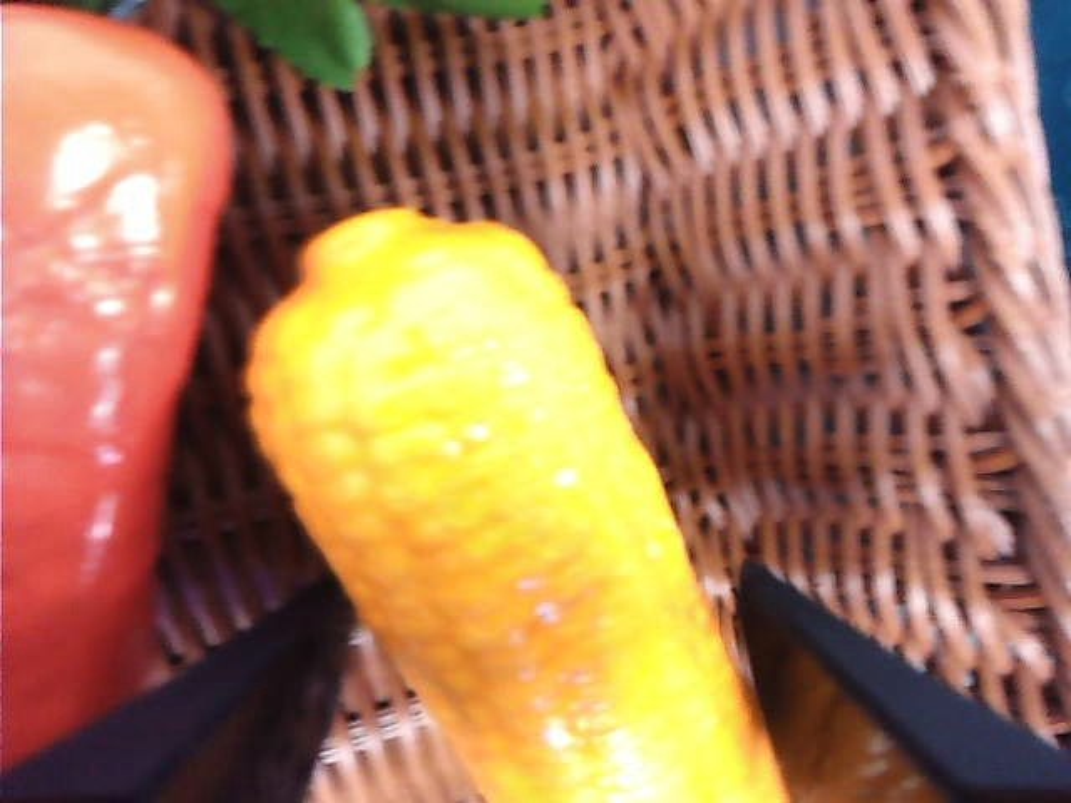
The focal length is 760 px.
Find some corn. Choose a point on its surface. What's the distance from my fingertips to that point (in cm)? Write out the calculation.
Where the fingertips would meet: at (554, 585), depth ≈ 12.3 cm
Corn: at (502, 537), depth ≈ 9.2 cm
Ahead = object depth - fingertip depth = 9.2 - 12.3 = -3.1 cm
Right of the fingertips ≈ -0.6 cm
Down from the fingertips ≈ -1.3 cm
Straight-line distance = √(ahead² + right² + down²) = √((-3.1)² + (-0.6)² + (-1.3)²) = 3.4 cm
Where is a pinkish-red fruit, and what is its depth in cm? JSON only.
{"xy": [84, 333], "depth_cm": 8.8}
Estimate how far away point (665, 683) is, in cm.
10.1
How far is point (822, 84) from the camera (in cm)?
11.3
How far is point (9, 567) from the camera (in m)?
0.089
